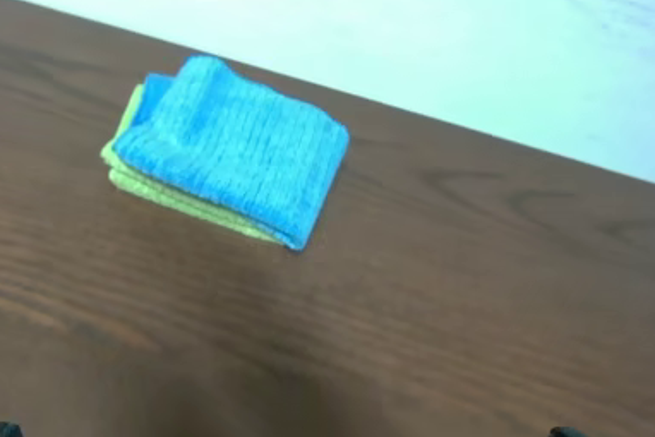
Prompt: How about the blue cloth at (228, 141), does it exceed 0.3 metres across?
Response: No.

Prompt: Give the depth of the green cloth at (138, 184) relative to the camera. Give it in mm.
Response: It's about 427 millimetres away.

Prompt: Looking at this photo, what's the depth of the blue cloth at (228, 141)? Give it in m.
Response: I'd say 0.425 metres.

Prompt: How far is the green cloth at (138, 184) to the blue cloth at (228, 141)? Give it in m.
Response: ~0.077 metres

